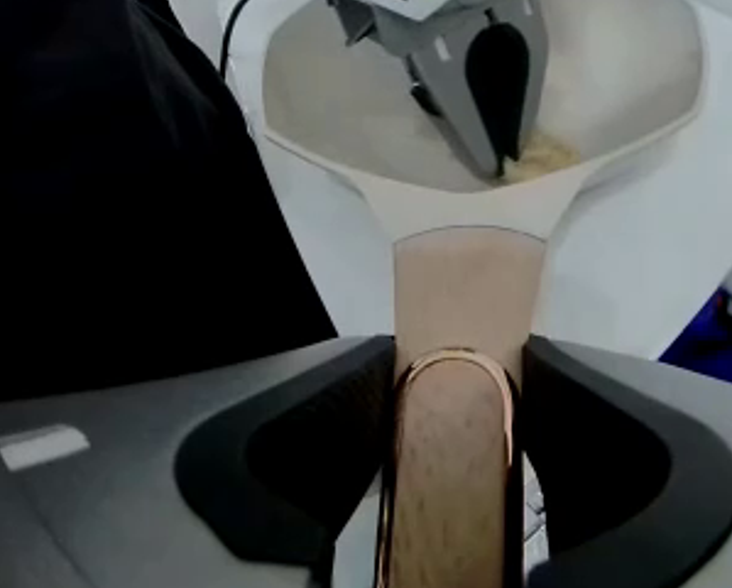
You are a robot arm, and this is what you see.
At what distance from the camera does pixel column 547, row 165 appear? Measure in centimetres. 19.9 centimetres
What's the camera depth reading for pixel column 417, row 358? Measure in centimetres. 10.9 centimetres
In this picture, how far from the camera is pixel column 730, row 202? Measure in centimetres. 13.5 centimetres
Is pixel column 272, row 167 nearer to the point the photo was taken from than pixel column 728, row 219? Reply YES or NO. NO
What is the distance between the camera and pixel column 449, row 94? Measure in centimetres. 16.2 centimetres
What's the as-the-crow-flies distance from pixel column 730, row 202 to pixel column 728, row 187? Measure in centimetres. 1.0 centimetres
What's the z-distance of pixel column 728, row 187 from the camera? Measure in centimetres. 13.7 centimetres
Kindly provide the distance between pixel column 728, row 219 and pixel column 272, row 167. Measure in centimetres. 28.7 centimetres
